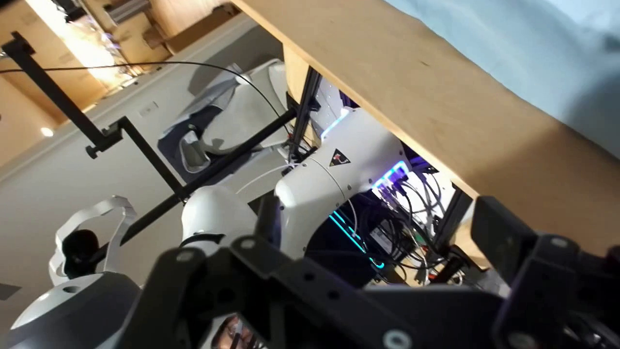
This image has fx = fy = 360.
Query: Camera-wise, the point at (50, 158) or the point at (489, 228), which is closer?
Result: point at (489, 228)
Query: Which one is closer to the lens, the point at (211, 279) or the point at (9, 125), in this image?
Result: point at (211, 279)
Query: Estimate how far from the lens the point at (32, 165) is. Report lengths in feet. Just the number.
Result: 7.4
Query: How far off is the point at (572, 56) from whoever took this picture? Report lengths in feet. Just the number.
Result: 1.2
Query: What depth does the camera see the point at (147, 173) at? Report lengths in feet. Just the number.
Result: 8.6
